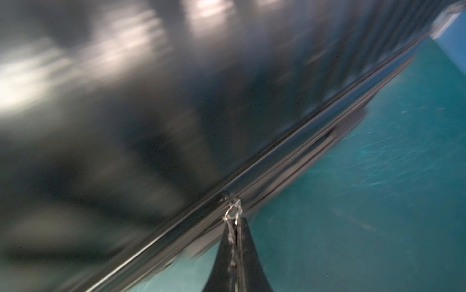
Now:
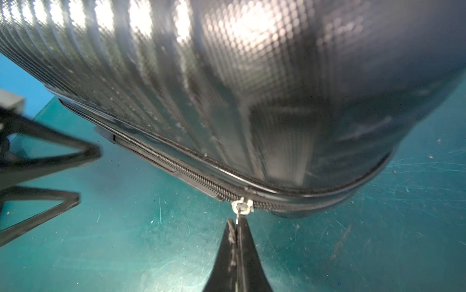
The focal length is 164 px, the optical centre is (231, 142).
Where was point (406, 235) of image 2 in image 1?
[294, 211]
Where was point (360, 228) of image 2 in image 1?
[263, 211]
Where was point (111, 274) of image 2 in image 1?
out of view
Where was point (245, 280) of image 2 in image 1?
on the gripper
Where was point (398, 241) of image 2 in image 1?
[289, 218]
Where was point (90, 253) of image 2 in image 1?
out of view
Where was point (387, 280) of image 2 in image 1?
[279, 251]
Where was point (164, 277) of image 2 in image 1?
out of view
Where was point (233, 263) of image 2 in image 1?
on the gripper
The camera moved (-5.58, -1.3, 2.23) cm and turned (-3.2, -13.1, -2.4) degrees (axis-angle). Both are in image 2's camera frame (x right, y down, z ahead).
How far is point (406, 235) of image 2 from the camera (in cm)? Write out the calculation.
In image 1: (294, 211)
Lens distortion: small, but non-square pixels can throw off triangulation
Depth ≈ 16.7 cm
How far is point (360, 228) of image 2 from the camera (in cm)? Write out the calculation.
In image 1: (263, 211)
Lens distortion: small, but non-square pixels can throw off triangulation
Depth ≈ 17.8 cm
